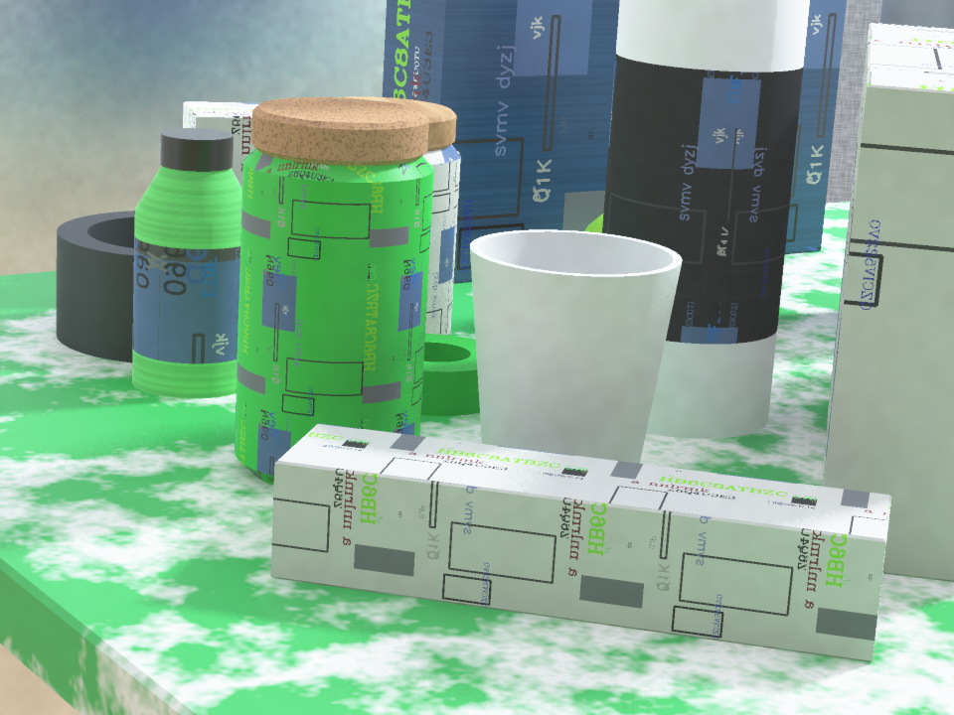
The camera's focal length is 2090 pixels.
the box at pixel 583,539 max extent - 19.2 centimetres
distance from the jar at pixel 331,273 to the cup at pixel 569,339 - 8.9 centimetres
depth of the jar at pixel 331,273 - 73.4 centimetres
